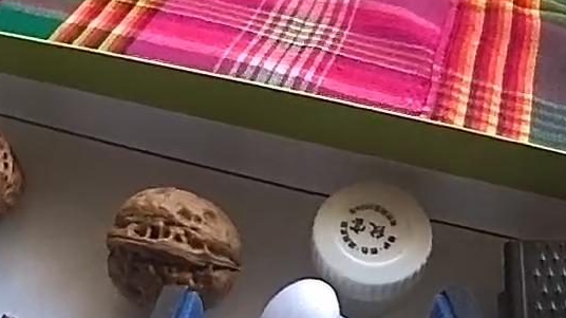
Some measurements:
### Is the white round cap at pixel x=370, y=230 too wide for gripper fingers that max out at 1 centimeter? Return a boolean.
True

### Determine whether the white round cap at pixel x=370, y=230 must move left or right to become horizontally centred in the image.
Left.

